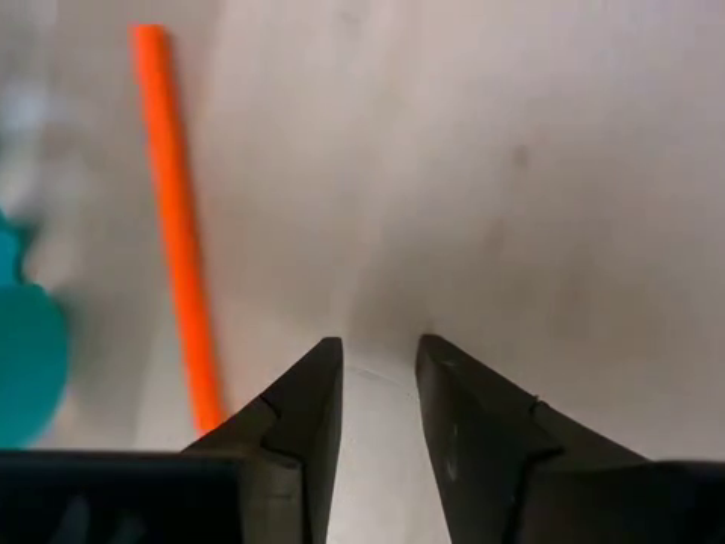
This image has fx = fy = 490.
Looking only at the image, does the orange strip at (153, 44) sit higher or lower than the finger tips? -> In the image, the orange strip at (153, 44) appears higher than the finger tips.
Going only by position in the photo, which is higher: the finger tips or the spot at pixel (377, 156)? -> In the photo, the spot at pixel (377, 156) appears higher than the finger tips.
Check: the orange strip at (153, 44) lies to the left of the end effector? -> yes
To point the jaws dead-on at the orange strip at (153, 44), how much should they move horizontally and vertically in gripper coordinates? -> You'd move 5.3 cm left and 6.8 cm up.
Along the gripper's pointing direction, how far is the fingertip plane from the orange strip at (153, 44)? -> 2.9 cm ahead.
